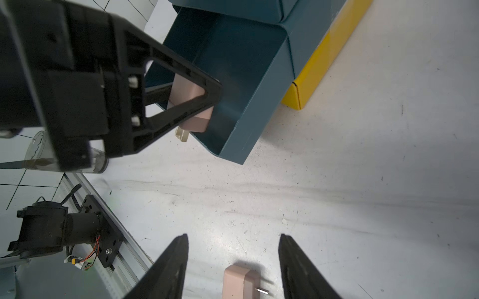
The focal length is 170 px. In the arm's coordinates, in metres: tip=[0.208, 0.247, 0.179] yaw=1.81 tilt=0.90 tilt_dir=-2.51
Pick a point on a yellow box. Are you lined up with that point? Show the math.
Yellow box: pixel (301, 88)
Going straight down, the gripper lands at: (285, 227)
Offset right in the picture ~ 0.046 m
Offset up in the picture ~ 0.167 m
Picture right, in the arm's axes = (cos(yaw), sin(yaw)) = (cos(1.81), sin(1.81)) = (-0.237, 0.972)
Picture up, in the arm's axes = (-sin(yaw), cos(yaw)) = (-0.972, -0.237)
Move = offset right * picture right + offset up * picture up = 0.046 * (-0.237, 0.972) + 0.167 * (-0.972, -0.237) = (-0.173, 0.005) m
New position = tip + move = (0.208, 0.247) + (-0.173, 0.005) = (0.035, 0.252) m
Length of the move = sqrt((-0.173)**2 + 0.005**2) = 0.173 m
Lined up (within 0.02 m)? 0.173 >= 0.02, so no
